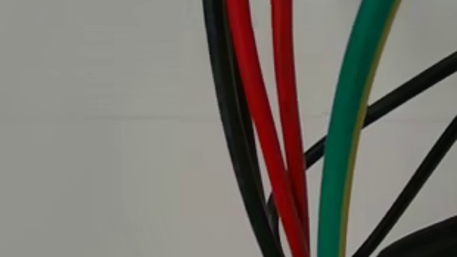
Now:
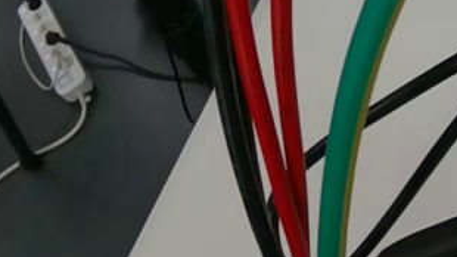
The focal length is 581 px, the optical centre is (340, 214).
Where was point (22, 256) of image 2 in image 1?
out of view
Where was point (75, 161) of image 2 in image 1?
out of view
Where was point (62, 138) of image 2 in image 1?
out of view
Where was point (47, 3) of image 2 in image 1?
out of view
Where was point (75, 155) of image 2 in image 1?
out of view
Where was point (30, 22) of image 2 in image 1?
out of view
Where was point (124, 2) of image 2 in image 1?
out of view
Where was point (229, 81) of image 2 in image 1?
on the gripper
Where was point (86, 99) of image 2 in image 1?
out of view
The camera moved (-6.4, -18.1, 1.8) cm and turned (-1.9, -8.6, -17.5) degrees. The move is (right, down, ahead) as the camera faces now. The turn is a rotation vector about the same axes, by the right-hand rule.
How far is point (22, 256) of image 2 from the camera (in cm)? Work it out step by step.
Same point in image 1: out of view, so can't triangulate
Estimated depth ≈ 118.0 cm
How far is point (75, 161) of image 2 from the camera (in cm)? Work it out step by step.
Same point in image 1: out of view, so can't triangulate
Estimated depth ≈ 122.7 cm
